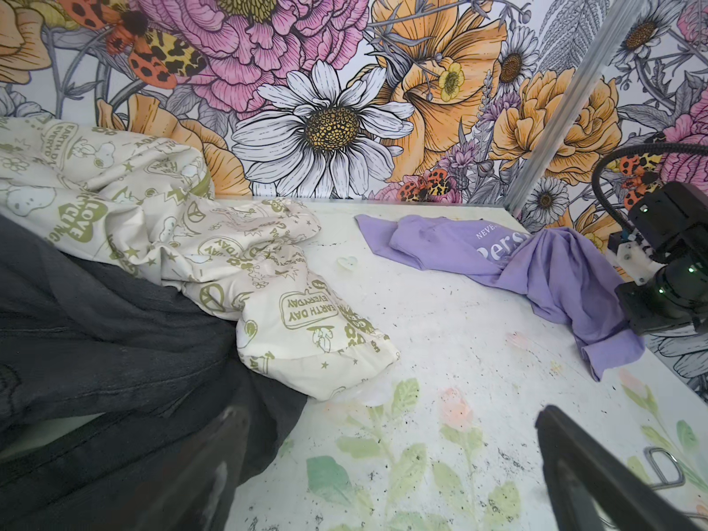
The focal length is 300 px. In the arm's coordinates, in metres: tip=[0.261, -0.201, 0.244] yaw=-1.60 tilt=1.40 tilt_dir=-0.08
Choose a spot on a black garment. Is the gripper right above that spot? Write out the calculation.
Black garment: pixel (80, 310)
Where the gripper would land: below the picture
Error right in the picture ≈ -0.221 m
Error up in the picture ≈ 0.130 m
Picture right, in the arm's axes = (cos(yaw), sin(yaw)) = (cos(-1.60), sin(-1.60)) = (-0.029, -1.000)
Picture up, in the arm's axes = (-sin(yaw), cos(yaw)) = (1.000, -0.029)
Move = error right * picture right + error up * picture up = -0.221 * (-0.029, -1.000) + 0.130 * (1.000, -0.029) = (0.136, 0.217) m
Target = tip + move = (0.261, -0.201) + (0.136, 0.217) = (0.397, 0.016) m
Distance to move = sqrt(0.136^2 + 0.217^2) = 0.256 m
Lined up (within 0.02 m)? 0.256 >= 0.02, so no
